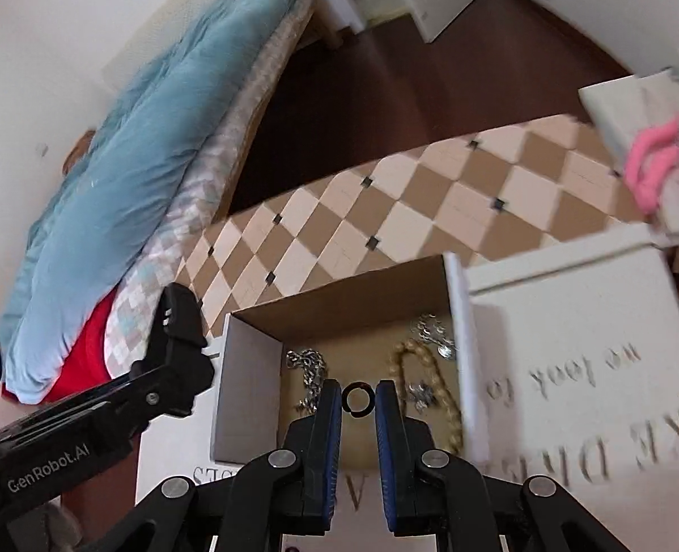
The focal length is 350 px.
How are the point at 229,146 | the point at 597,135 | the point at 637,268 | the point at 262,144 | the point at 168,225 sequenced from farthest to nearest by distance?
the point at 262,144 > the point at 229,146 > the point at 168,225 > the point at 597,135 > the point at 637,268

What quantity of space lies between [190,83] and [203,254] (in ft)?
1.48

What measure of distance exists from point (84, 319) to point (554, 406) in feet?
2.09

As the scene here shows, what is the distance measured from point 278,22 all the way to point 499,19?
1062 mm

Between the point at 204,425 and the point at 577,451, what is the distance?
1.112 ft

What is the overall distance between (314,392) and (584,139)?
1.129 ft

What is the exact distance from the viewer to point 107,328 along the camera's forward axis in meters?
0.47

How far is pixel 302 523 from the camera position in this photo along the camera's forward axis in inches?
2.36

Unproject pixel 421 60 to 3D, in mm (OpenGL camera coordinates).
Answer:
(348, 962, -1306)

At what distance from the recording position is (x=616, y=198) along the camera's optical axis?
0.714ft

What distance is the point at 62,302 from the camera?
0.44 m

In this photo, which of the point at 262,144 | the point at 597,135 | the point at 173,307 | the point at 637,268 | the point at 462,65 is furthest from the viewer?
the point at 262,144

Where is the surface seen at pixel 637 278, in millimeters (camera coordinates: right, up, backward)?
(214, 3, -185)

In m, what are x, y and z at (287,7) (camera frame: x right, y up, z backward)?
(-0.232, 1.120, -1.127)

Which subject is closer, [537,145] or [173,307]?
[173,307]

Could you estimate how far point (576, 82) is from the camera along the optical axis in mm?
849

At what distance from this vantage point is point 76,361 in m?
0.47

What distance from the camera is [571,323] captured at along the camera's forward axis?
7.89 inches

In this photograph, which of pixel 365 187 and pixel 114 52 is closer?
pixel 365 187

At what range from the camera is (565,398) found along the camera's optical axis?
18.0cm

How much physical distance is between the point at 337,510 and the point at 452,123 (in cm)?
111.0

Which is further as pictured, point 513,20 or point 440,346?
point 513,20

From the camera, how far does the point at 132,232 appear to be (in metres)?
0.52
